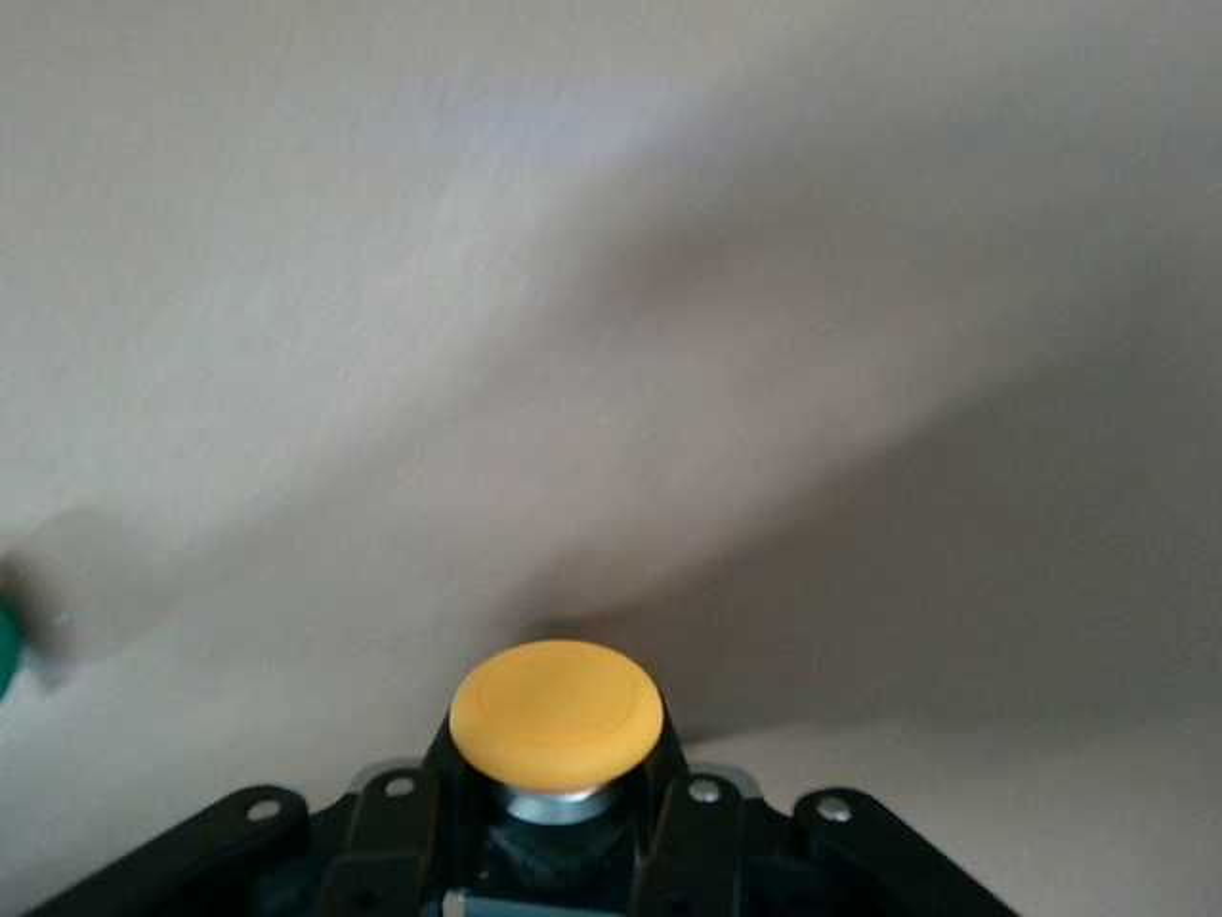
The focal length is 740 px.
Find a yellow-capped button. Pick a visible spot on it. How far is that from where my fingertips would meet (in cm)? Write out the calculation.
Where the fingertips would meet: pixel (567, 730), depth ≈ 16.4 cm
Yellow-capped button: pixel (554, 715), depth ≈ 12.8 cm
Ahead = object depth - fingertip depth = 12.8 - 16.4 = -3.6 cm
Right of the fingertips ≈ 0.0 cm
Down from the fingertips ≈ -1.6 cm
Distance = √(ahead² + right² + down²) = √((-3.6)² + 0.0² + (-1.6)²) = 3.9 cm
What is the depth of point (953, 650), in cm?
15.1
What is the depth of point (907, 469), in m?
0.142
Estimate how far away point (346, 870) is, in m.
0.092
